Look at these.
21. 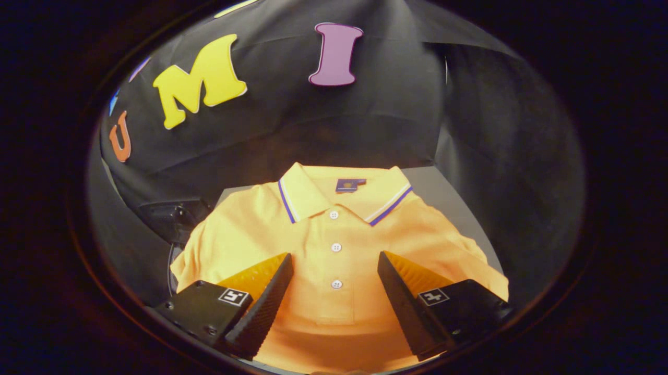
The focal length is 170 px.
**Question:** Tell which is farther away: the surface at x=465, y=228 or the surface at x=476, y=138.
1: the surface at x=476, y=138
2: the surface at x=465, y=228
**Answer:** 1: the surface at x=476, y=138

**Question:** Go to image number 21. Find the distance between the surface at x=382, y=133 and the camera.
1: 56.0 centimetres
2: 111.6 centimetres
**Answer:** 1: 56.0 centimetres

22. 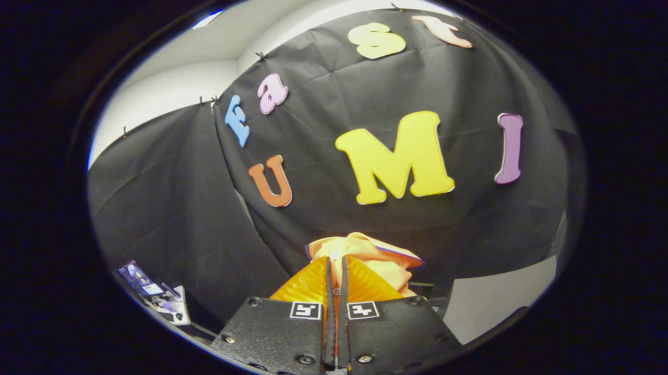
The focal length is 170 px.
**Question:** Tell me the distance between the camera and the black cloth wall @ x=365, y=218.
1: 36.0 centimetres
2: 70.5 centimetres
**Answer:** 2: 70.5 centimetres

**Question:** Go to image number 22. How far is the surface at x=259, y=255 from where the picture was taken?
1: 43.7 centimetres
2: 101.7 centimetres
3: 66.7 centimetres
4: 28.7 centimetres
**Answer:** 2: 101.7 centimetres

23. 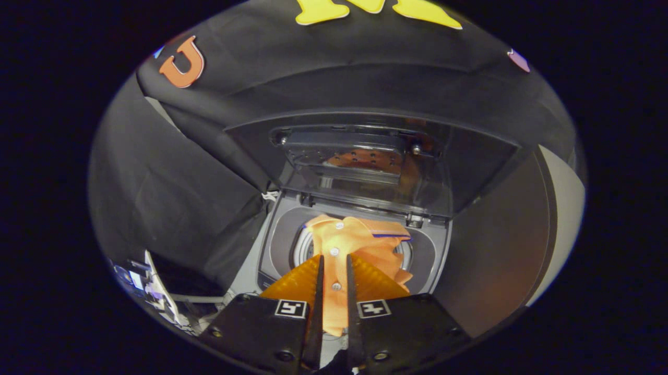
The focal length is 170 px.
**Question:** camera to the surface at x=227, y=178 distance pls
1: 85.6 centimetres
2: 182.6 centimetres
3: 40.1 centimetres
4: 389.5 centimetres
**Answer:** 1: 85.6 centimetres

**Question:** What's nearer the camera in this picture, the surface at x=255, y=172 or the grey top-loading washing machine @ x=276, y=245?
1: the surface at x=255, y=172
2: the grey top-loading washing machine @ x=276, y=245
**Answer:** 2: the grey top-loading washing machine @ x=276, y=245

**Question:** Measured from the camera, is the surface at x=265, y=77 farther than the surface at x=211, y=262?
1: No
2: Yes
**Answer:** 1: No

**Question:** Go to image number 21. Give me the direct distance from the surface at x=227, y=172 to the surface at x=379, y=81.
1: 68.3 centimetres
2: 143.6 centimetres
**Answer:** 1: 68.3 centimetres

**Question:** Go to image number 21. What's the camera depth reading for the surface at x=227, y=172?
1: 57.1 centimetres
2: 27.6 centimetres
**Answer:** 1: 57.1 centimetres

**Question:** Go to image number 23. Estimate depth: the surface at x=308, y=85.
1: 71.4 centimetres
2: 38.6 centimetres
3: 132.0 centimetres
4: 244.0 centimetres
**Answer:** 2: 38.6 centimetres

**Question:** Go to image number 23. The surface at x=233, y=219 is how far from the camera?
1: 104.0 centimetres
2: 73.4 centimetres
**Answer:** 1: 104.0 centimetres

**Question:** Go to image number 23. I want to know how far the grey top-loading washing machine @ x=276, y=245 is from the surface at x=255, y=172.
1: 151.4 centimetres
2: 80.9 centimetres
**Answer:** 2: 80.9 centimetres

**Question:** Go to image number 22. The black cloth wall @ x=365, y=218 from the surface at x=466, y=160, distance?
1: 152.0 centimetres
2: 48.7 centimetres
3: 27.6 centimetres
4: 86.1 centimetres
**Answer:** 2: 48.7 centimetres

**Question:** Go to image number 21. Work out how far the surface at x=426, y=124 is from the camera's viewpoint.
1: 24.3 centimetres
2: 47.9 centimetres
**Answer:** 2: 47.9 centimetres

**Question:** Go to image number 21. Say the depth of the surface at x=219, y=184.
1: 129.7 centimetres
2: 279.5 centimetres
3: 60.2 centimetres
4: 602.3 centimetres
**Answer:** 3: 60.2 centimetres

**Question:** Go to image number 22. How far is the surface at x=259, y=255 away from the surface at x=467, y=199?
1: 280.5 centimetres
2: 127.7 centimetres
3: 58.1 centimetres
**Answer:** 2: 127.7 centimetres

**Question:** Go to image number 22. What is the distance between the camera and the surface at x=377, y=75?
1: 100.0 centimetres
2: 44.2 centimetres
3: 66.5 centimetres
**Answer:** 2: 44.2 centimetres

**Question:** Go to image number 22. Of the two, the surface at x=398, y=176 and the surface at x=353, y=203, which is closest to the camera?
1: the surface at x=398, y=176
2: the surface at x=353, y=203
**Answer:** 1: the surface at x=398, y=176

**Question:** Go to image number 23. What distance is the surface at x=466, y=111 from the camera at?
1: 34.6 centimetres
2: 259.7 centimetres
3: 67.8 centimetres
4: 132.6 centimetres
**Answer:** 1: 34.6 centimetres

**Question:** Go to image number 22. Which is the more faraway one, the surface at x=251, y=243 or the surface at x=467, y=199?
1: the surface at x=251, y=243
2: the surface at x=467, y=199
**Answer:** 1: the surface at x=251, y=243

